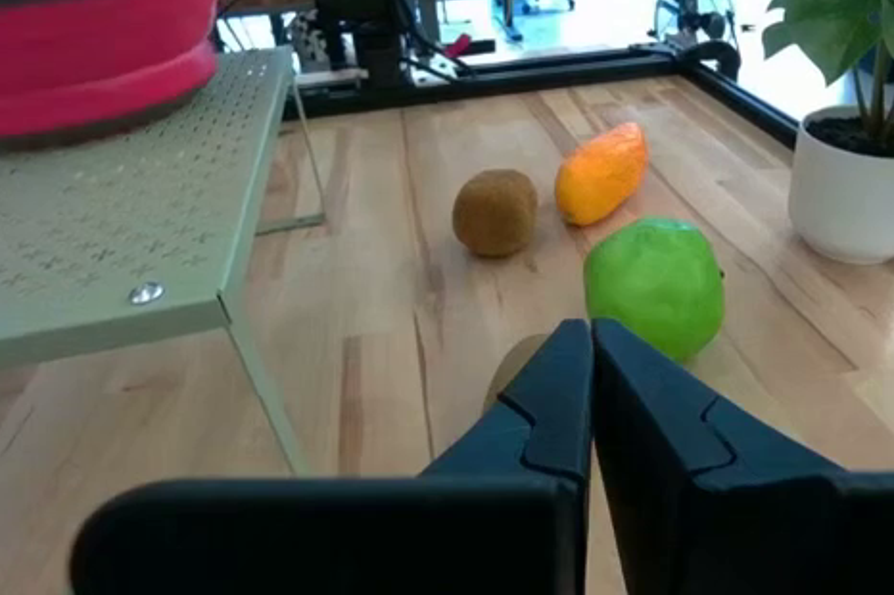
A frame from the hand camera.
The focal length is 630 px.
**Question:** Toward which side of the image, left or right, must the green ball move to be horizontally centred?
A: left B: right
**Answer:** A

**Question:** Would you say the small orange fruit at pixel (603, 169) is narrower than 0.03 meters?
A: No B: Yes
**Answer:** A

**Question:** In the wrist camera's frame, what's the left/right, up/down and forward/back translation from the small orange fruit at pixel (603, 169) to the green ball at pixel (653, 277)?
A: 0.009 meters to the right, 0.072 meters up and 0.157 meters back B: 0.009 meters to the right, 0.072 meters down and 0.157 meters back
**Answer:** B

